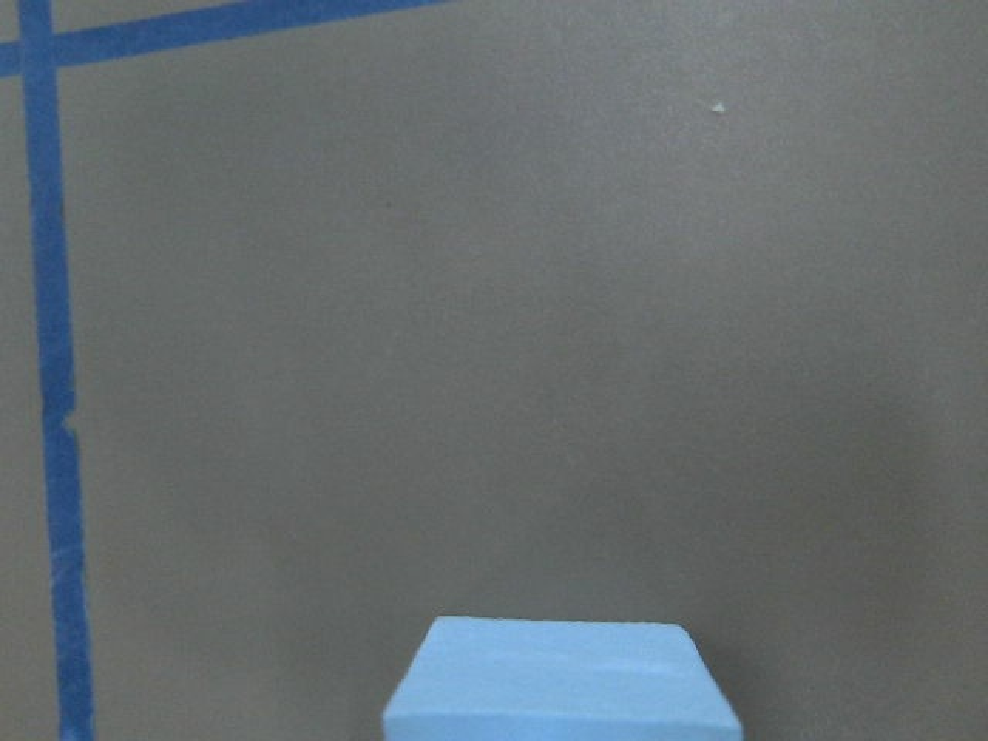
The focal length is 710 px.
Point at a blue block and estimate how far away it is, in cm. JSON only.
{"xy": [485, 680], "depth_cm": 13.4}
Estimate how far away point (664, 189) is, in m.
0.180
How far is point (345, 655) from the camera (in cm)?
18.1
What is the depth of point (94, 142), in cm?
19.7
